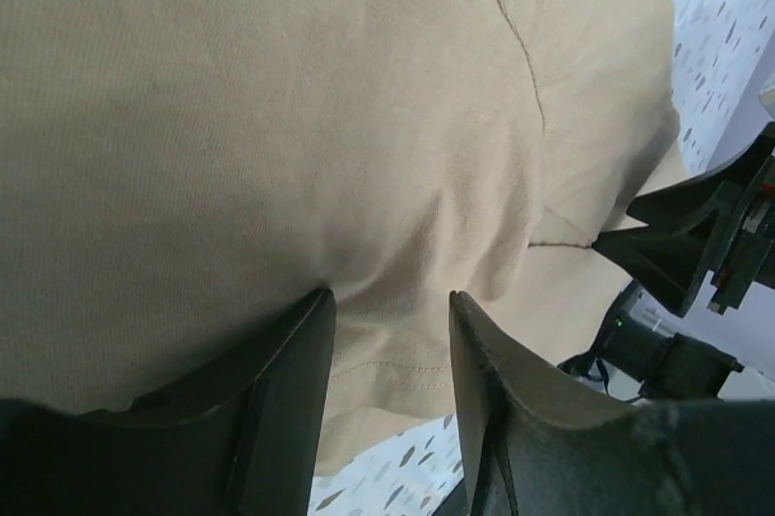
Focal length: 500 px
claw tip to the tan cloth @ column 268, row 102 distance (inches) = 2.7
